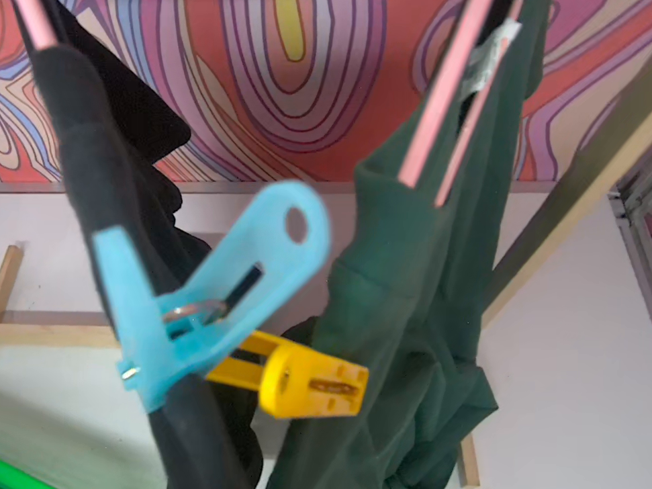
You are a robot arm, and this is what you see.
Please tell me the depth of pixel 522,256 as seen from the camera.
~14.1 in

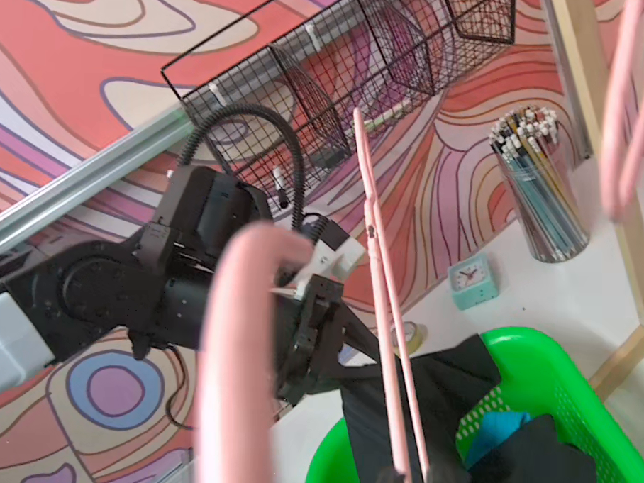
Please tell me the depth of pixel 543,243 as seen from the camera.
~23.5 in

